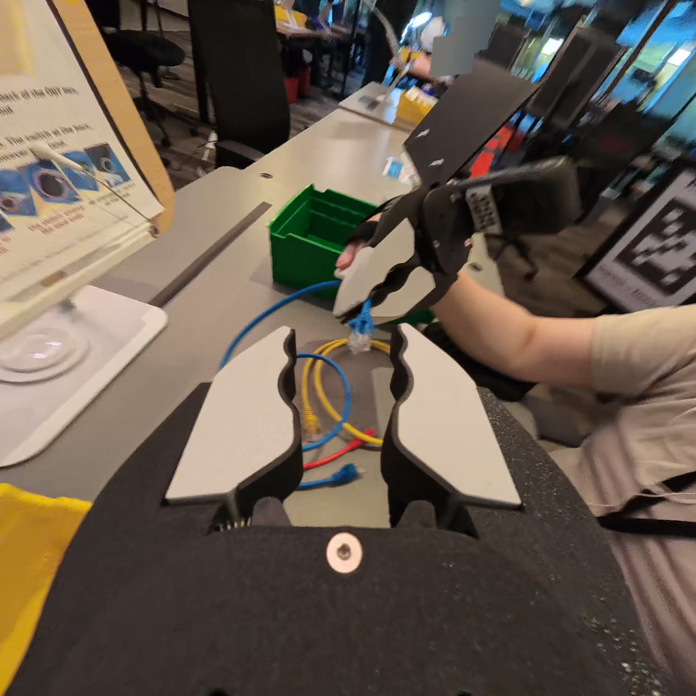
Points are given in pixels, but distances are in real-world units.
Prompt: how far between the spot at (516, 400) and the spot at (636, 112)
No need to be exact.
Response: 2.59 metres

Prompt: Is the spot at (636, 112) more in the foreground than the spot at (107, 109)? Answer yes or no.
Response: no

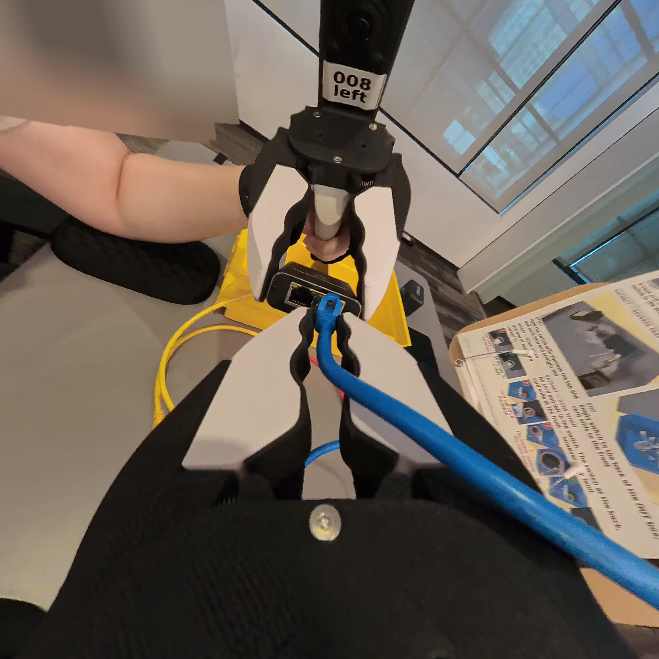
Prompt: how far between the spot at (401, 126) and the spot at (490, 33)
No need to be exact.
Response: 0.80 metres

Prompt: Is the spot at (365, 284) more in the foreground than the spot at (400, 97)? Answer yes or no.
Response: yes

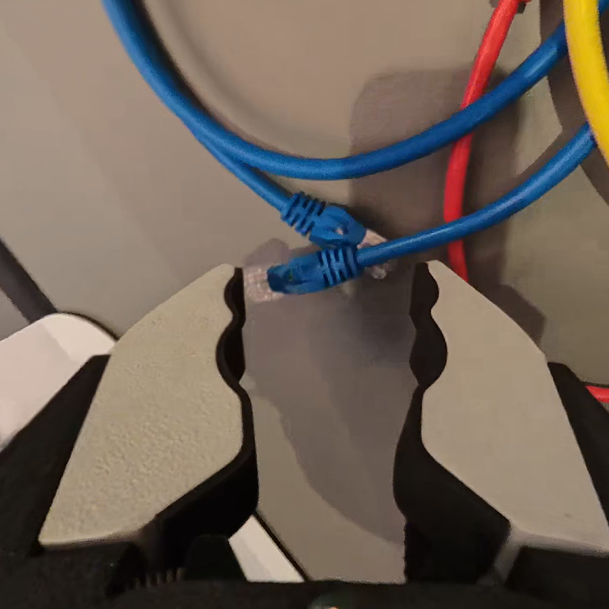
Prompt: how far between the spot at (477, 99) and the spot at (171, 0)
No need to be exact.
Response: 0.10 metres

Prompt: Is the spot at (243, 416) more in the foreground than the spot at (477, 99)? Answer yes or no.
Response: yes

